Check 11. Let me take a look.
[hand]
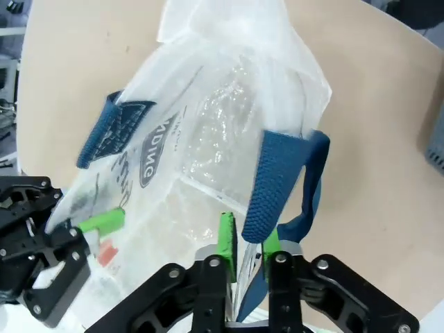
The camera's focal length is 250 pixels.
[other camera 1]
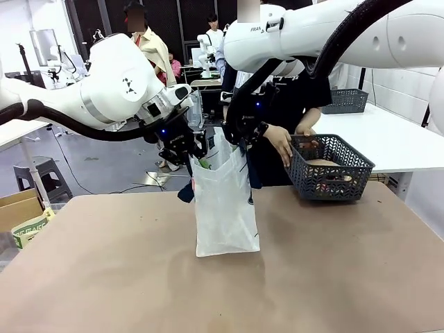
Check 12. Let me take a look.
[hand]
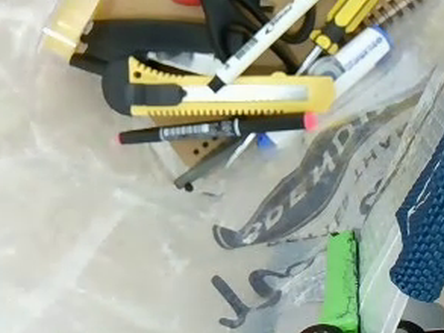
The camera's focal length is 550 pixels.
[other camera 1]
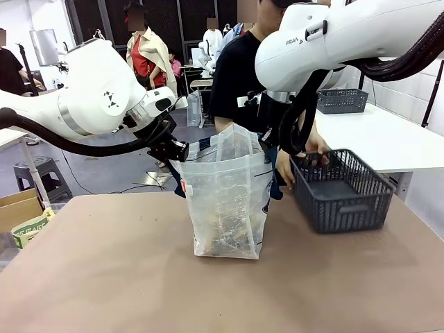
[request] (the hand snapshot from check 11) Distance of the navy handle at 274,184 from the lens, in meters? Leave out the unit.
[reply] 0.109
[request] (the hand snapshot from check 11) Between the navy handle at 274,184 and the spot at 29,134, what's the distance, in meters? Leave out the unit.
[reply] 0.678
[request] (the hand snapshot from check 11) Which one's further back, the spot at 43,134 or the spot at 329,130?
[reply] spot at 43,134
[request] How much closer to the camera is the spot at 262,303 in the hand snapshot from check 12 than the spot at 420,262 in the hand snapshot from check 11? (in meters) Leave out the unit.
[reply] 0.184
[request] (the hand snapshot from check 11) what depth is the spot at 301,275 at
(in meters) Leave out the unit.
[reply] 0.091
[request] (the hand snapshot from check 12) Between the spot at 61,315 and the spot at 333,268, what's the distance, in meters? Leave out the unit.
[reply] 0.094
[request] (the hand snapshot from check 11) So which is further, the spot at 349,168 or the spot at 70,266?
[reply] spot at 349,168
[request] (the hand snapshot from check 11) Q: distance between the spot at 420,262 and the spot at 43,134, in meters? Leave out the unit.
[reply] 0.878
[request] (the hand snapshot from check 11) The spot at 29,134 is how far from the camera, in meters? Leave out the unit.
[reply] 0.518
